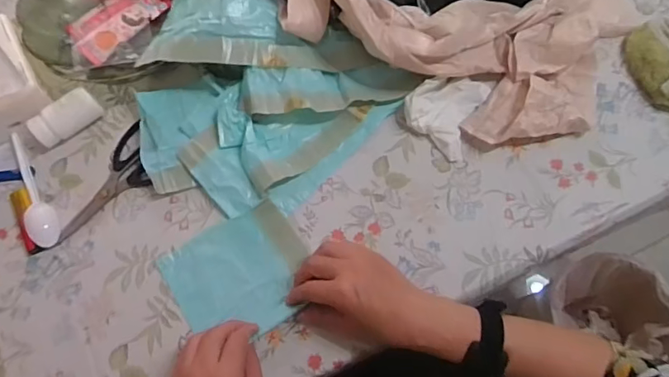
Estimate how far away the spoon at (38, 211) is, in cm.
56.7
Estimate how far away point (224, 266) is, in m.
0.509
